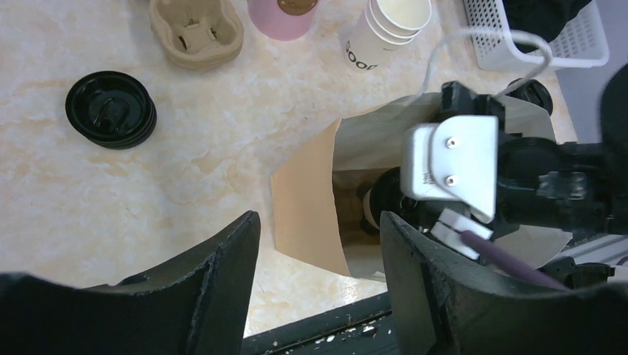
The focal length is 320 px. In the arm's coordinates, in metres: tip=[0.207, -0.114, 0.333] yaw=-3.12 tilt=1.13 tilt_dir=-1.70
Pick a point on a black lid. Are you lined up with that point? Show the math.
Black lid: pixel (109, 106)
Spot straight below the gripper: (249, 243)
Offset right in the image ≈ -0.184 m
Offset up in the image ≈ 0.161 m
Image right, in the arm's axes = (cos(yaw), sin(yaw)) = (cos(-3.12), sin(-3.12)) = (-1.000, -0.022)
Image up, in the arm's axes = (-sin(yaw), cos(yaw)) = (0.022, -1.000)
Move = offset right × image right + offset up × image up = -0.184 × (-1.000, -0.022) + 0.161 × (0.022, -1.000) = (0.188, -0.157) m
Goal = tip + move = (0.207, -0.114) + (0.188, -0.157) = (0.395, -0.271) m
Length of the move = √(0.188² + (-0.157)²) = 0.245 m
Lined up (within 0.02 m)? 0.245 ≥ 0.02, so no
